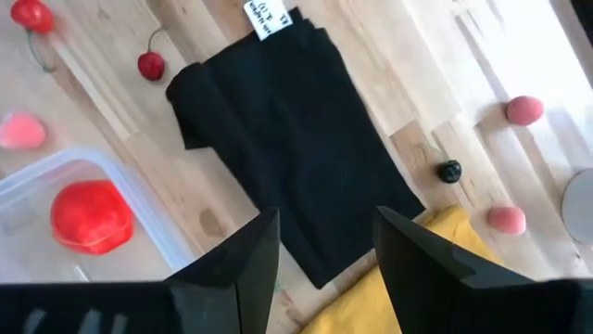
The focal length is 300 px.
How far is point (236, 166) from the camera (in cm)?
27.4
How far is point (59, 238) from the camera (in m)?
0.221
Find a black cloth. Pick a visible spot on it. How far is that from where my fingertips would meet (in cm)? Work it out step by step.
Where the fingertips would meet: pixel (331, 219), depth ~ 10.9 cm
Black cloth: pixel (288, 139), depth ~ 27.8 cm
Forward = object depth - fingertip depth = 27.8 - 10.9 = 16.9 cm
Right of the fingertips ~ -2.3 cm
Down from the fingertips ~ -4.5 cm
Straight-line distance = sqrt(forward**2 + right**2 + down**2) = sqrt(16.9**2 + (-2.3)**2 + (-4.5)**2) = 17.6 cm
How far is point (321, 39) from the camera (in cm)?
29.1
